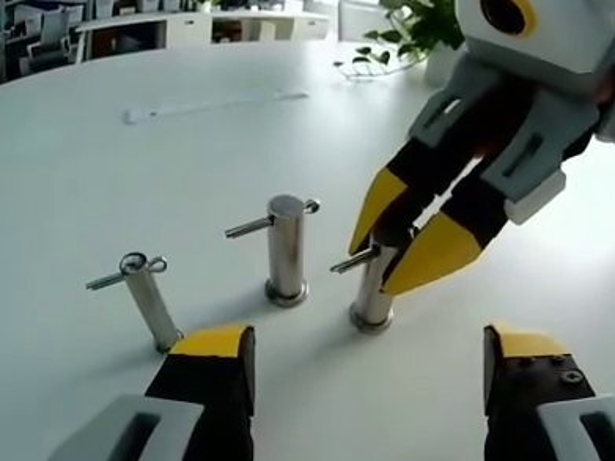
What's the distance to point (408, 243) from the camera position, in millimetres? Format: JSON -> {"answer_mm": 150}
What's the distance to point (420, 76) from the camera position, in millimetres? Format: JSON -> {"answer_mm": 782}
What's the distance to point (165, 169) from the camera position, in millimetres? Format: JSON -> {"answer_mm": 313}
What's the distance to point (176, 362) from the camera position, in millimetres? Format: JSON -> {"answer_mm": 91}
What's the distance to point (496, 228) from the camera position, in millimetres? Format: JSON -> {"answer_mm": 128}
What's the distance to point (521, 40) from the camera position, in millimetres? Format: JSON -> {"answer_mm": 102}
